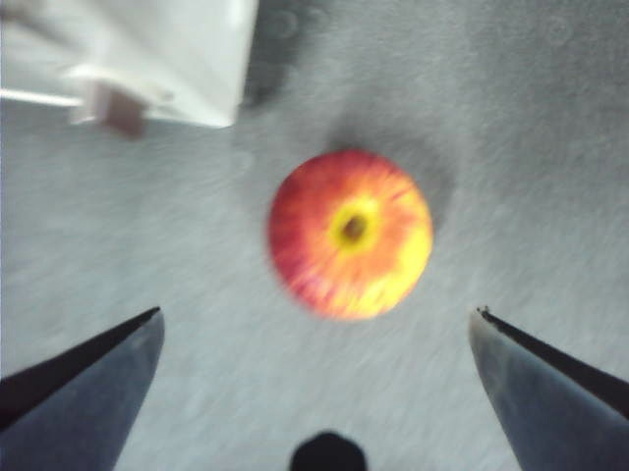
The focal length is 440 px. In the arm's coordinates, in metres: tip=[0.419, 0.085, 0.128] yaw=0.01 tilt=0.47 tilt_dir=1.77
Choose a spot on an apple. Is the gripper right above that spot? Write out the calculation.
Apple: pixel (350, 225)
Spot straight below the gripper: (332, 306)
Gap right in the picture ≈ 0.007 m
Gap up in the picture ≈ 0.034 m
Picture right, in the arm's axes = (cos(yaw), sin(yaw)) = (cos(0.01), sin(0.01)) = (1.000, 0.010)
Picture up, in the arm's axes = (-sin(yaw), cos(yaw)) = (-0.010, 1.000)
Move = gap right · picture right + gap up · picture up = 0.007 · (1.000, 0.010) + 0.034 · (-0.010, 1.000) = (0.007, 0.034) m
New position = tip + move = (0.419, 0.085) + (0.007, 0.034) = (0.426, 0.119) m
Distance to move = √(0.007² + 0.034²) = 0.035 m
Lined up (within 0.02 m)? 0.035 ≥ 0.02, so no
